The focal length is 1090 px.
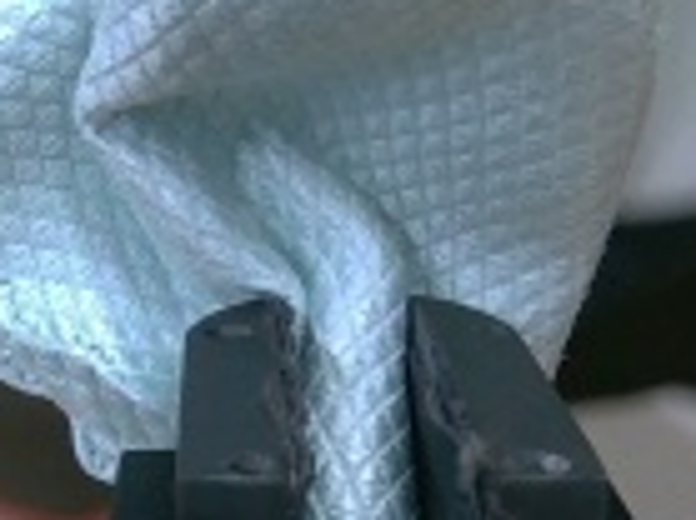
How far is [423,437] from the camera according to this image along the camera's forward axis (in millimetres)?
87

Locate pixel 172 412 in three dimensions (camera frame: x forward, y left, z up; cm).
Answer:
(11.1, 1.8, -1.6)

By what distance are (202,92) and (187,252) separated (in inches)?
0.62

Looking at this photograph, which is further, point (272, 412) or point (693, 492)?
point (693, 492)

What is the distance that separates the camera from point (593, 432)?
132mm

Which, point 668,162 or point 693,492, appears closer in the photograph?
point 668,162

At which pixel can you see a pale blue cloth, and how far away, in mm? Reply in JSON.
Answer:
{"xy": [373, 57], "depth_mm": 91}

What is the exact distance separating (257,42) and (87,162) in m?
0.023

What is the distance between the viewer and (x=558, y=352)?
0.355 ft

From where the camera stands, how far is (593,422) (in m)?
0.131

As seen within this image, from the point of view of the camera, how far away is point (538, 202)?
9.6cm

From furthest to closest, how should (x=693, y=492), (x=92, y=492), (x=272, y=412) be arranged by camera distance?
(x=92, y=492) > (x=693, y=492) > (x=272, y=412)

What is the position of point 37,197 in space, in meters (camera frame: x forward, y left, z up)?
(0.105, 0.031, 0.006)

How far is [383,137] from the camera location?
0.096 m

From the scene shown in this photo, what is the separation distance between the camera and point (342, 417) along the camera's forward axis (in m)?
0.091

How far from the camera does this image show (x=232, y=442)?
7.7 centimetres
